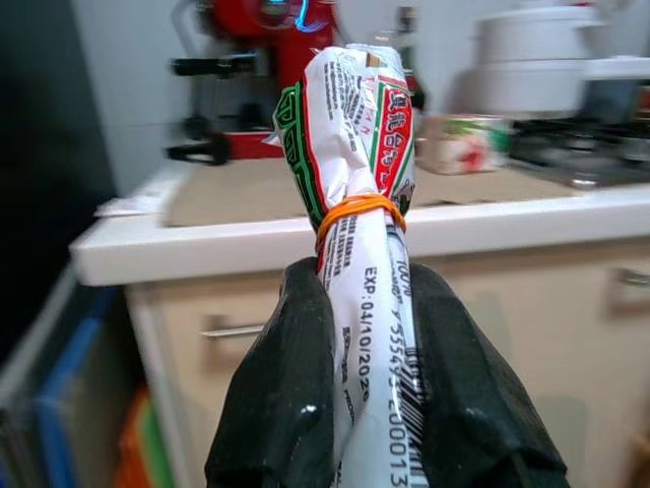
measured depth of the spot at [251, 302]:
38.1 cm
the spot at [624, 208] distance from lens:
39.5 cm
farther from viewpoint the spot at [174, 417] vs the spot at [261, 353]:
the spot at [174, 417]
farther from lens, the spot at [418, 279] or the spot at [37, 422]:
the spot at [37, 422]
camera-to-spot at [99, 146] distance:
78.4 cm
